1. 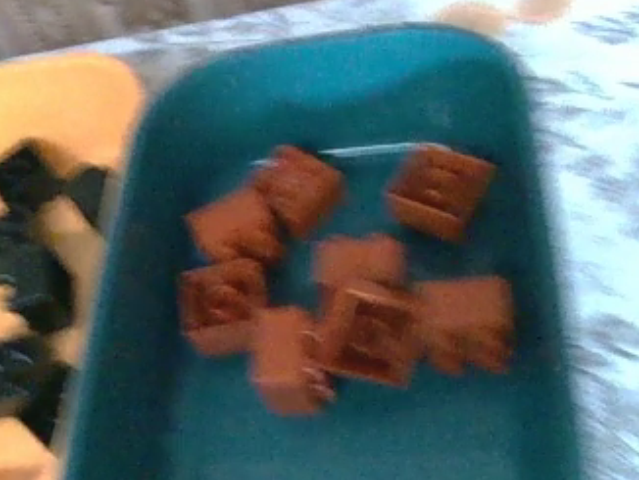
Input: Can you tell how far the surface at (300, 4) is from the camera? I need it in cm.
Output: Approximately 45.8 cm.
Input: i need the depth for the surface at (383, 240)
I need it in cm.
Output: Its depth is about 31.1 cm.
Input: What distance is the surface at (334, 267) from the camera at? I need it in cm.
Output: Around 30.5 cm.
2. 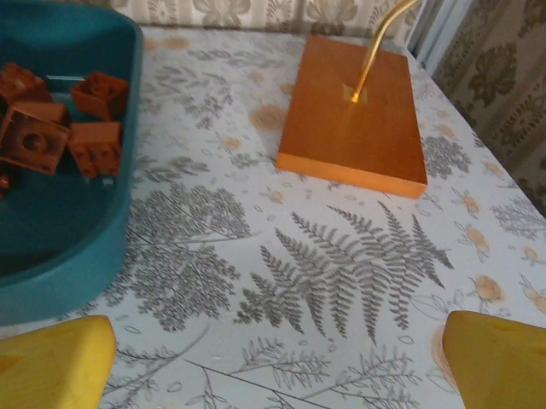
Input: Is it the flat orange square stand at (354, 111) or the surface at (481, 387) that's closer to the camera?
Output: The surface at (481, 387), it seems.
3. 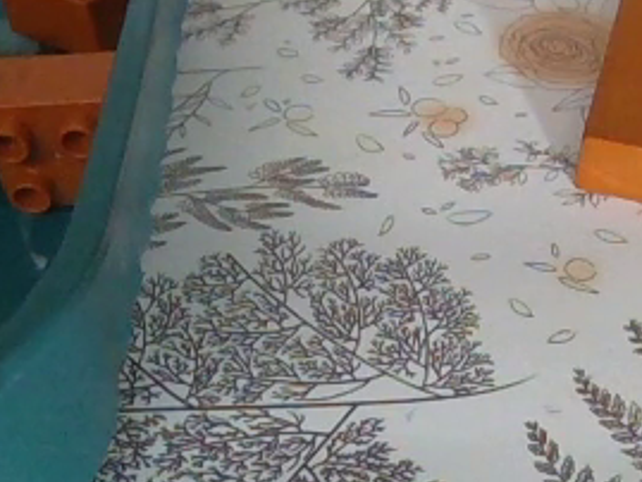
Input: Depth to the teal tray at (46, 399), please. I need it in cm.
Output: Close to 15.0 cm.
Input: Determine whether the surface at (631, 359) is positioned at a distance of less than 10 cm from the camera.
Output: nope
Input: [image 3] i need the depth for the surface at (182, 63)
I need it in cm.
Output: Around 28.9 cm.
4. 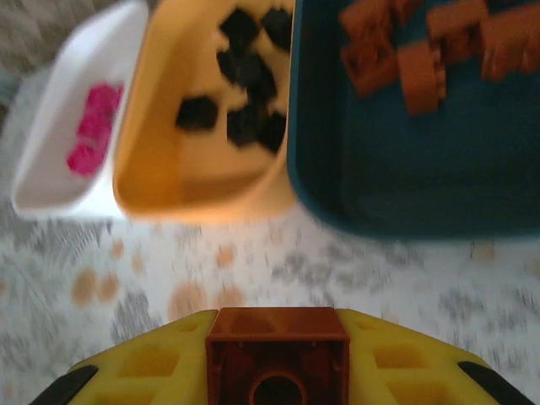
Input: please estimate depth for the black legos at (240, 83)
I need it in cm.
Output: Roughly 27.8 cm from the viewpoint.
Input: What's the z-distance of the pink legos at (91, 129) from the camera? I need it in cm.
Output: Roughly 39.2 cm.
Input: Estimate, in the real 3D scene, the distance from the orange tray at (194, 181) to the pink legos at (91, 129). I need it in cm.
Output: Estimated: 17.9 cm.
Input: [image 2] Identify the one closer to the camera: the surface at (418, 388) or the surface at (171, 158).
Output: The surface at (418, 388) is nearer the lens.
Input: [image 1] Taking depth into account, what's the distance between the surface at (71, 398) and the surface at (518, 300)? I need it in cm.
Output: I'd say 17.0 cm.
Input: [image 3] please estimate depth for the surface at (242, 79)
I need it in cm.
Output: Depth: 28.2 cm.
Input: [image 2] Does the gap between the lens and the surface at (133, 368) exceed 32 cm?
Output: nope
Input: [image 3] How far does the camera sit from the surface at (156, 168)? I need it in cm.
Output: The depth is 22.8 cm.
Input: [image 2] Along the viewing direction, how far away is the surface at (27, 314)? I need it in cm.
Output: Close to 15.6 cm.
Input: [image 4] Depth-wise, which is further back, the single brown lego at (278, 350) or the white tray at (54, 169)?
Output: That would be the white tray.
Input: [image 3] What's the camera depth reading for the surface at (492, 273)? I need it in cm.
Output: Somewhere near 22.2 cm.
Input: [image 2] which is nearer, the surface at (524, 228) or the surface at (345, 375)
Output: The surface at (345, 375), by the look of it.
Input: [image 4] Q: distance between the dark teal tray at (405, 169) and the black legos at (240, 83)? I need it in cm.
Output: ~15.1 cm
